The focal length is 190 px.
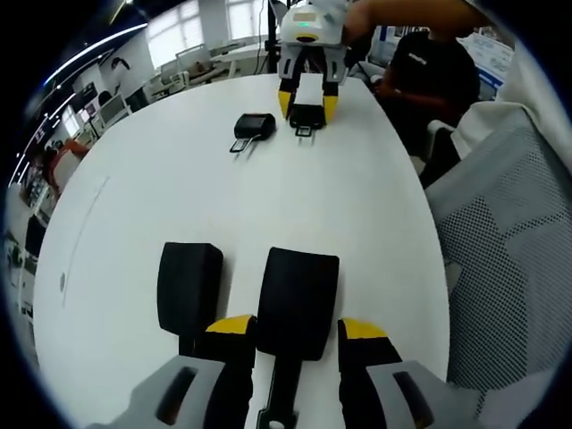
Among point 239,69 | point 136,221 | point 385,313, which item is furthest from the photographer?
point 239,69

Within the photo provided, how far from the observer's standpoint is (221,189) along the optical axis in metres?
0.191

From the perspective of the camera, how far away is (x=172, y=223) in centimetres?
17.2

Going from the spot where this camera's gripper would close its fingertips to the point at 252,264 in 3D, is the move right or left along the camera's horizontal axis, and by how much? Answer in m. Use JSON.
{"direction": "left", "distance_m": 0.037}

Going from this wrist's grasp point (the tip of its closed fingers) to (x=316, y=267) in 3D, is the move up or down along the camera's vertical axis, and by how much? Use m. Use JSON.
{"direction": "up", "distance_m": 0.034}

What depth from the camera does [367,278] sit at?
5.65 inches

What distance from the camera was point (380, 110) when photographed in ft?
0.972

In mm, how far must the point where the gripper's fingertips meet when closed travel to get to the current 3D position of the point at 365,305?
56

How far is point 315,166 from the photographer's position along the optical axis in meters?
0.206

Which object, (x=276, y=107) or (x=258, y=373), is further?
(x=276, y=107)

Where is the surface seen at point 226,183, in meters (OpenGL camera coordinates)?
(-0.074, 0.049, -0.195)

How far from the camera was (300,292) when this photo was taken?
0.361 ft

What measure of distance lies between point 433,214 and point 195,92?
0.631 meters

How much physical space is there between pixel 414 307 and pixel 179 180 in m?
0.288

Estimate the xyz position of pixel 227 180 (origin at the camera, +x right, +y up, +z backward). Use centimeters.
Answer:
(-7.4, 5.4, -19.8)

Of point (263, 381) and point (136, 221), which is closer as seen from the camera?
point (263, 381)

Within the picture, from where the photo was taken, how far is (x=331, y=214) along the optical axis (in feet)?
0.571

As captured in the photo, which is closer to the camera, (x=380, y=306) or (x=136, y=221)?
(x=380, y=306)

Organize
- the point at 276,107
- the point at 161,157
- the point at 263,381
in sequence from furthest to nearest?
the point at 276,107 > the point at 161,157 > the point at 263,381

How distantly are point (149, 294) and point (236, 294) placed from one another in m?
0.093

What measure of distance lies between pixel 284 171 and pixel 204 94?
0.409 m

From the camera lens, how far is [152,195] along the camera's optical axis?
193 millimetres

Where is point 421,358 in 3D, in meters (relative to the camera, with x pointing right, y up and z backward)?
(0.109, -0.111, -0.104)

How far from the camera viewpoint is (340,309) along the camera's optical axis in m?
0.132

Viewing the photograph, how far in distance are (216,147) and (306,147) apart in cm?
12.4

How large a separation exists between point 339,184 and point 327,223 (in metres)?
0.051

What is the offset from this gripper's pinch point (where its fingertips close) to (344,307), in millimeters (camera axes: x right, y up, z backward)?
(36, -3, -17)
